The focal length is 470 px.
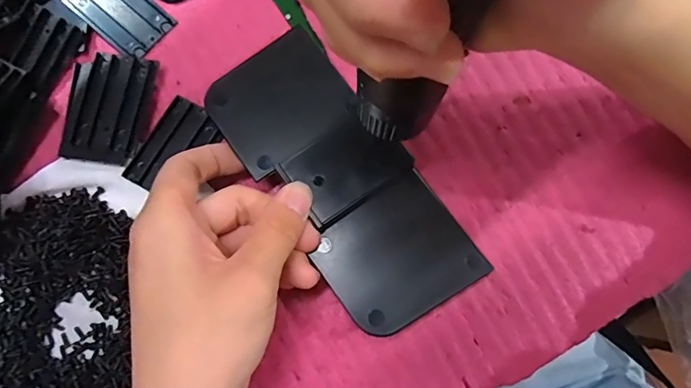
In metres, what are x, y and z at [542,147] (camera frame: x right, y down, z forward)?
(0.108, -0.025, 0.260)

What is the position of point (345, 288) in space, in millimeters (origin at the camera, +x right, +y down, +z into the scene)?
(0, 46, 228)

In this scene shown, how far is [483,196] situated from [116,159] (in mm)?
199

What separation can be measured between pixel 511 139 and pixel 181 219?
0.177 m

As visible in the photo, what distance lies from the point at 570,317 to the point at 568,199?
61 mm

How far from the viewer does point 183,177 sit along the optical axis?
21.1cm

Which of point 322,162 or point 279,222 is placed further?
point 322,162

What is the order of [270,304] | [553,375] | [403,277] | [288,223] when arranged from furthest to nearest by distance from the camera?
[553,375] → [403,277] → [288,223] → [270,304]

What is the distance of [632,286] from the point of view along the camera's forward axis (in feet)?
0.817

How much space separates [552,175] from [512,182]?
22mm

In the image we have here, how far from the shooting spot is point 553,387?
413 millimetres

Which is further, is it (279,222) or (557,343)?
(557,343)

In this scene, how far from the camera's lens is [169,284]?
0.178 meters

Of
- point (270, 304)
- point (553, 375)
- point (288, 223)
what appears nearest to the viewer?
point (270, 304)

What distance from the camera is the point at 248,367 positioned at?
178 mm

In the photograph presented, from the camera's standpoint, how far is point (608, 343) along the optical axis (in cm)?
45.5

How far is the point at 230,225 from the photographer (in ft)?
0.741

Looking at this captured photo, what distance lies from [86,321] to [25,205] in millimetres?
70

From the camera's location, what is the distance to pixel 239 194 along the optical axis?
227mm

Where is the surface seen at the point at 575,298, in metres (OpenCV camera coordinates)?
(0.118, 0.054, 0.245)

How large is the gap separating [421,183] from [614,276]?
11.3cm

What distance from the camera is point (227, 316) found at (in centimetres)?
17.6

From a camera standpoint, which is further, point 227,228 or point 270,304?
point 227,228
